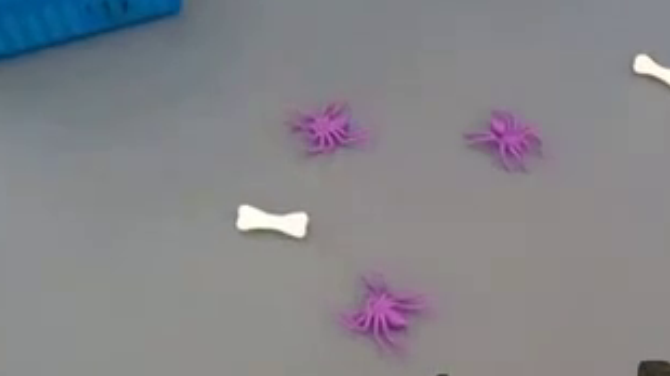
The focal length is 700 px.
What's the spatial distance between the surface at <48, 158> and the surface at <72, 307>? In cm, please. roughly 7 cm
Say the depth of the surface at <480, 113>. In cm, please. roughly 30 cm
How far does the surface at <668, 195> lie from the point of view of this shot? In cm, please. roughly 27 cm
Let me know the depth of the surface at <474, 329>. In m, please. roughly 0.24 m
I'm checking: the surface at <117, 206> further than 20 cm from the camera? yep
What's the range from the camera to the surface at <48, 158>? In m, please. roughly 0.28 m
